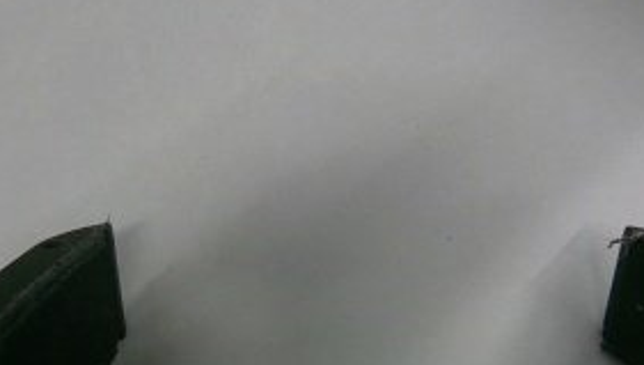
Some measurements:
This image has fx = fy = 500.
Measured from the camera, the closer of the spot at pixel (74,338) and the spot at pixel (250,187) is the spot at pixel (74,338).
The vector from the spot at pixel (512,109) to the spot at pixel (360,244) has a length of 2.2 in.
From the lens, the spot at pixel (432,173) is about 4.8 in away.
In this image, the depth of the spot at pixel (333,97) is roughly 5.2 in.
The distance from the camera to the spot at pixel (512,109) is 5.1 in.
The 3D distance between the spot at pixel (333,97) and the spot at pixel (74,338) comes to 3.3 in.
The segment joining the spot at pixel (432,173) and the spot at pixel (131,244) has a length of 2.8 in.
